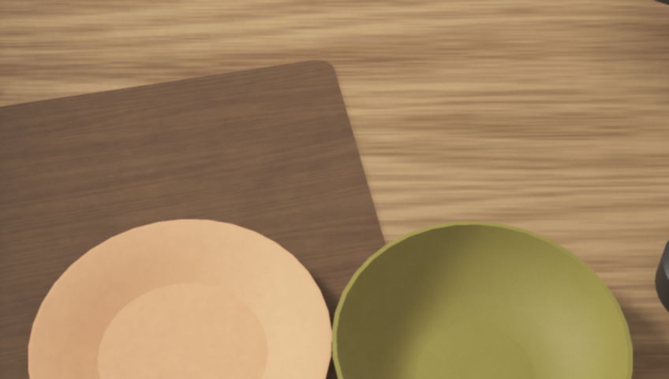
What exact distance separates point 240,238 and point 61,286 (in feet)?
0.421

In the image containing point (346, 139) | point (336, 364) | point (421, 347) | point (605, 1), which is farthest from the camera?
point (605, 1)

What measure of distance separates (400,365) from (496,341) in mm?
69

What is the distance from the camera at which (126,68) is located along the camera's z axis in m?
1.035

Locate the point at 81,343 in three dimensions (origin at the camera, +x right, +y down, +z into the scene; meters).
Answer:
(-0.171, 0.104, 0.860)

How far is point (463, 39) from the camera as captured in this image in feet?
3.468

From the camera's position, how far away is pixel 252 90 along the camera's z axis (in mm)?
1018

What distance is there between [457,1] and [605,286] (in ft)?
1.110

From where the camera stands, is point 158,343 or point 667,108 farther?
point 667,108

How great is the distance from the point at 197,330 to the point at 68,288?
0.309 feet

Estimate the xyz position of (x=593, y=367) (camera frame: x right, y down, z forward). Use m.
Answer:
(0.171, 0.117, 0.837)

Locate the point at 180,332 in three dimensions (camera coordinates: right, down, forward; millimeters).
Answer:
(-106, 98, 871)

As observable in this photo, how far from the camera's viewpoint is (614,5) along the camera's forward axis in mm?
1084

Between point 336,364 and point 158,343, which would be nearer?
point 336,364

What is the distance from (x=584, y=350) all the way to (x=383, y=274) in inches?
5.67

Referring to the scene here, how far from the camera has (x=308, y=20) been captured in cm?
107.0

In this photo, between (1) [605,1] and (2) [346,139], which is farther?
(1) [605,1]

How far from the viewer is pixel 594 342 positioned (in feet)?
2.772

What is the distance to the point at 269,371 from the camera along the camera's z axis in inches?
33.50

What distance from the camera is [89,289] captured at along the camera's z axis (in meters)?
0.881

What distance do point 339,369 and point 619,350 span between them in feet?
0.601

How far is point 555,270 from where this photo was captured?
34.26 inches

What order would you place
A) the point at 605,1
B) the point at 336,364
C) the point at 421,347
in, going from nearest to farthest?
the point at 336,364 < the point at 421,347 < the point at 605,1
